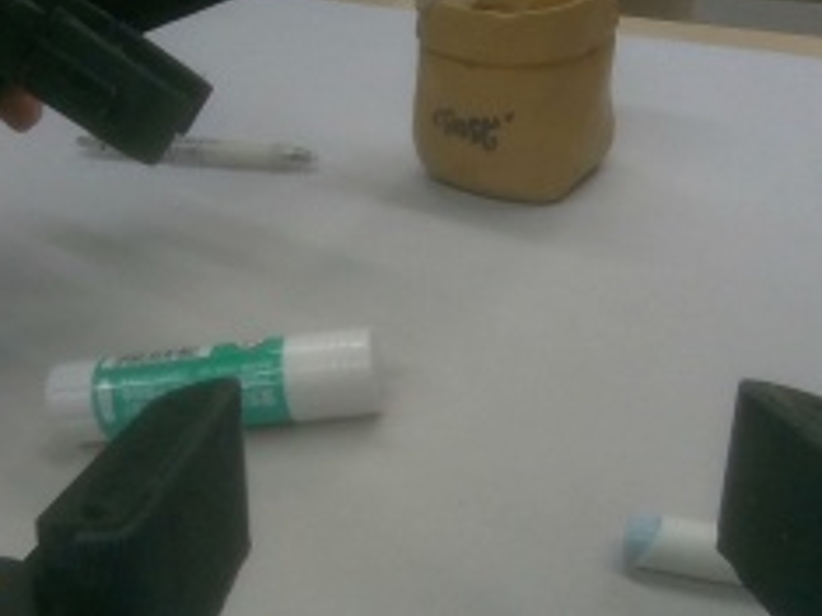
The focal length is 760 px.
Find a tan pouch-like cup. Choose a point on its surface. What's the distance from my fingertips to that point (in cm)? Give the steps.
Where the fingertips would meet: pixel (475, 419), depth ≈ 11.2 cm
Tan pouch-like cup: pixel (512, 120), depth ≈ 29.3 cm
Ahead = object depth − fingertip depth = 29.3 − 11.2 = 18.1 cm
Right of the fingertips ≈ 2.9 cm
Down from the fingertips ≈ -10.4 cm
Total distance = √(ahead² + right² + down²) = √(18.1² + 2.9² + (-10.4)²) = 21.1 cm
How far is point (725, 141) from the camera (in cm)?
34.5
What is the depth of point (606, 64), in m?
0.30
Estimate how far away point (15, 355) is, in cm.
27.6
